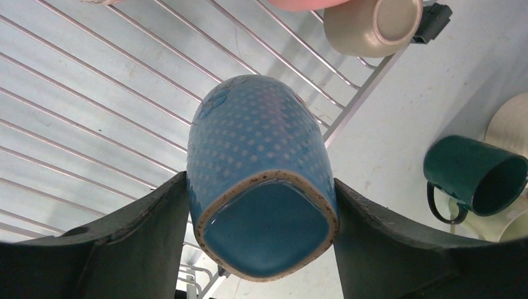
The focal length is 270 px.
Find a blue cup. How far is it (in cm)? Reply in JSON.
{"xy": [261, 177], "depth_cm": 9.4}
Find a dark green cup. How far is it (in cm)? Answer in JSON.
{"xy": [479, 172], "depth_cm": 31.8}
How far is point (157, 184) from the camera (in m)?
0.301
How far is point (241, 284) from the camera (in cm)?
39.9
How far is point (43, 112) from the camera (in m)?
0.242
